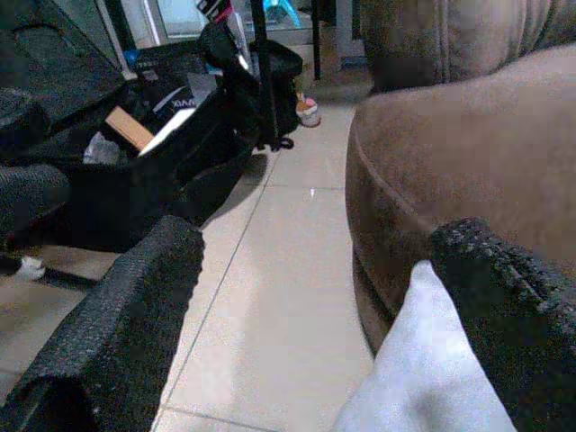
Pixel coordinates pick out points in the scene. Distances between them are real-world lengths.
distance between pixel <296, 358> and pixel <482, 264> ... 55.4 centimetres
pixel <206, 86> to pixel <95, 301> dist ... 100.1 centimetres
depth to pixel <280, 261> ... 75.6 centimetres
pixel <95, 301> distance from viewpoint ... 6.4 centimetres
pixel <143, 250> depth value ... 7.8 centimetres
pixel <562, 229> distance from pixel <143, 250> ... 24.4 centimetres
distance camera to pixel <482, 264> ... 8.0 centimetres
